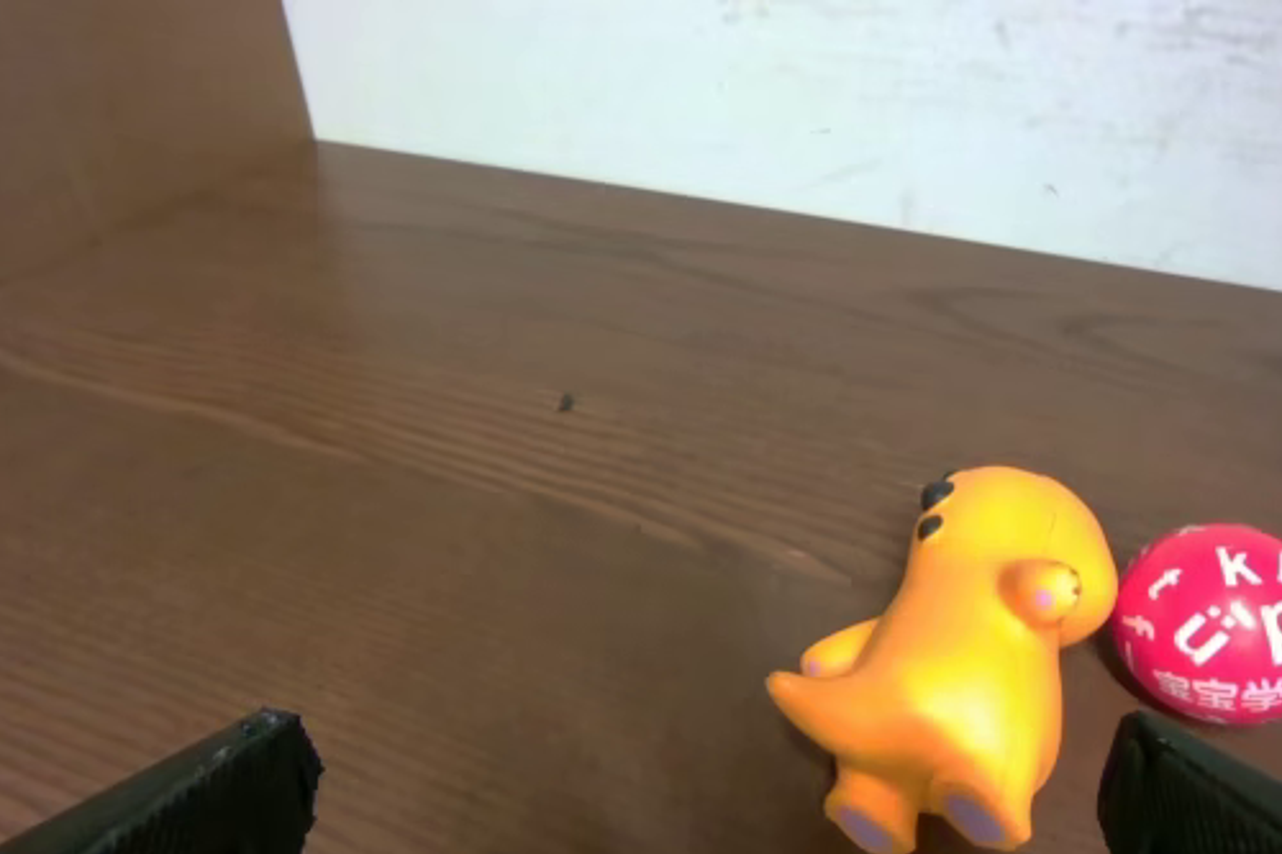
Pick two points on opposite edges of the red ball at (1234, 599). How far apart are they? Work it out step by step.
Real size ~ 6.2 cm
Endpoints: (1202, 719), (1253, 529)
Size in the image = sqrt((1253 - 1202)**2 + (719 - 529)**2) = 197 px
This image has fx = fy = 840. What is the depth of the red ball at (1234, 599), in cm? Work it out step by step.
Depth = focal length * real size / size in the image = 840 * 6.2 / 197 = 26.4 cm
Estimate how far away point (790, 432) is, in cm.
39.8
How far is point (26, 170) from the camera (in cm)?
49.1
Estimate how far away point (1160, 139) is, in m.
0.506
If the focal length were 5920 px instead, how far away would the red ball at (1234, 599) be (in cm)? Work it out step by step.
Depth = focal length * real size / size in the image = 5920 * 6.2 / 197 = 186.3 cm
